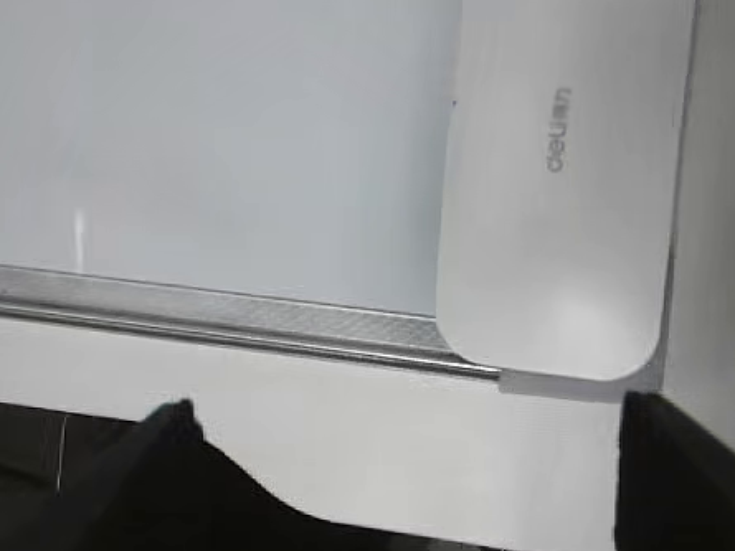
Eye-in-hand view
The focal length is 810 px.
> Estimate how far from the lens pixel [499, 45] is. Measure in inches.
9.3 inches
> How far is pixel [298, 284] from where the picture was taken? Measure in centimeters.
28.1 centimeters
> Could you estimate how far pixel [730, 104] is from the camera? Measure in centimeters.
24.9 centimeters
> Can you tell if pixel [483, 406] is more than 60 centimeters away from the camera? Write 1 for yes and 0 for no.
0
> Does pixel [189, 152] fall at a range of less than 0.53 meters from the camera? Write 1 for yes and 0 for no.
1
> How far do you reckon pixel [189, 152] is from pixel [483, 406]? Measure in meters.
0.136 meters
